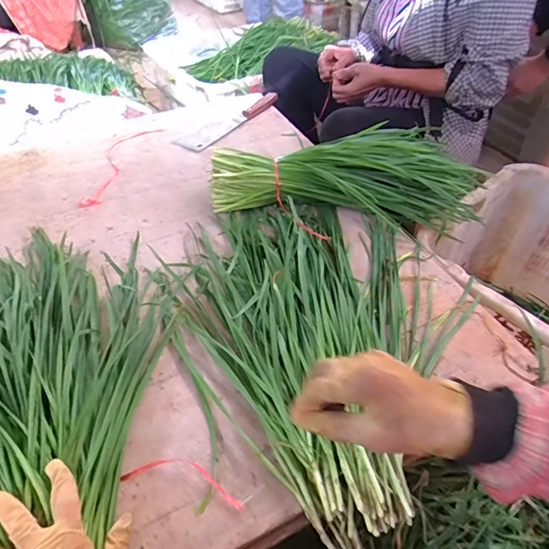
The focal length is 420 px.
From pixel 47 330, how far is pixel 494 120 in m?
1.511

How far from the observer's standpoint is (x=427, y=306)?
0.609 meters

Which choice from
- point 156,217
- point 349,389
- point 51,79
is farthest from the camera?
point 51,79

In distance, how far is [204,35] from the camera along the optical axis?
1.486 meters

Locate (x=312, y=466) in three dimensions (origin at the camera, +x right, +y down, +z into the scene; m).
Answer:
(0.038, 0.193, 0.425)

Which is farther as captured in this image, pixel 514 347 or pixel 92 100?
pixel 92 100

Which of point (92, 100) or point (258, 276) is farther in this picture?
point (92, 100)

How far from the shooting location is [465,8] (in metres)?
0.853

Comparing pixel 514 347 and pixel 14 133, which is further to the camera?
pixel 14 133

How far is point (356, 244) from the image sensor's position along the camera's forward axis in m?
0.695

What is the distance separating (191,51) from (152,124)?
2.321 feet

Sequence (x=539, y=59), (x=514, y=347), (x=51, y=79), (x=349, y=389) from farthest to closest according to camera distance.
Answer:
(x=51, y=79)
(x=539, y=59)
(x=514, y=347)
(x=349, y=389)

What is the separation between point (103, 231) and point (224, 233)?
0.210m

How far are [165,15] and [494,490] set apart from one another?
267.9 cm

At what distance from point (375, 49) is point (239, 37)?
2.105 feet

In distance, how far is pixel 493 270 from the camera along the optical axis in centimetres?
113.4

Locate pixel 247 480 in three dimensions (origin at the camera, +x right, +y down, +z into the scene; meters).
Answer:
(-0.029, 0.215, 0.446)

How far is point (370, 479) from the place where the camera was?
406 mm

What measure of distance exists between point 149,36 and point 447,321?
238.8 cm

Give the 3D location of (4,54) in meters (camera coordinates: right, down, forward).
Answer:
(-1.082, -0.884, 1.684)

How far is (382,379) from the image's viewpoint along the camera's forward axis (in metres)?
0.309

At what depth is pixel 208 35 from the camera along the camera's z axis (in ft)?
4.856

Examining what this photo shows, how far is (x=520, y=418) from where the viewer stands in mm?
298
